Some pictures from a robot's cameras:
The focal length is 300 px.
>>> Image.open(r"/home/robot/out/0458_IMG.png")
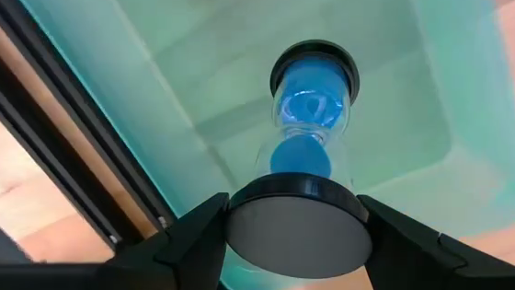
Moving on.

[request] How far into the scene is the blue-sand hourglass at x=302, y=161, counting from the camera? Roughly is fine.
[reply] 10 centimetres
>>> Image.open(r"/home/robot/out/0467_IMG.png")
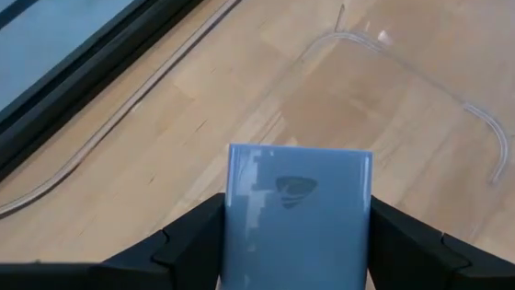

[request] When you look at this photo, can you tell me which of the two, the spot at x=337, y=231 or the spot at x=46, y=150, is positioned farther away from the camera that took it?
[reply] The spot at x=46, y=150
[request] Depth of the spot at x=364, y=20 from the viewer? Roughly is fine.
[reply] 22 centimetres
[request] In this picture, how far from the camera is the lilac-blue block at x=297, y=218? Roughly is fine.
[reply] 9 centimetres
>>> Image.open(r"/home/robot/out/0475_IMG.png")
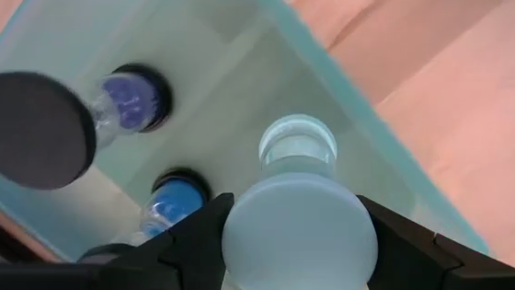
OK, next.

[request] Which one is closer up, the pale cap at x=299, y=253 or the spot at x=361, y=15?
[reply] The pale cap at x=299, y=253
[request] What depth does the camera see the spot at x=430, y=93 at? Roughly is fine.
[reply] 19 centimetres
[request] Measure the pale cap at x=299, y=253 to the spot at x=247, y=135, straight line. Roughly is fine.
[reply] 14 centimetres
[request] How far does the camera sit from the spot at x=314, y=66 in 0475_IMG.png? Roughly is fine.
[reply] 19 centimetres
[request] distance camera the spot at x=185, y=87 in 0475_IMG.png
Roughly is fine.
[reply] 20 centimetres
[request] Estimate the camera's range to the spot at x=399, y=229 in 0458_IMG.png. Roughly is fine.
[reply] 7 centimetres
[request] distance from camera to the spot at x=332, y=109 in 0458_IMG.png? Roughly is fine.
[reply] 13 centimetres
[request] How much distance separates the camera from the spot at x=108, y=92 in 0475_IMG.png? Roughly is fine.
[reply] 17 centimetres
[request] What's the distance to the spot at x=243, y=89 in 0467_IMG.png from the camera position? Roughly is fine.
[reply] 20 centimetres
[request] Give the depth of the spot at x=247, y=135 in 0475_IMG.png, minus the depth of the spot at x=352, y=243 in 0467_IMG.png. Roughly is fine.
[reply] 12 centimetres
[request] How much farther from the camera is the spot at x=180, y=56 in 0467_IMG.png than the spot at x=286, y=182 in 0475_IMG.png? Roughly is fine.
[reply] 13 centimetres
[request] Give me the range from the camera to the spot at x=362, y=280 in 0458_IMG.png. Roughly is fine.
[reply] 26 centimetres
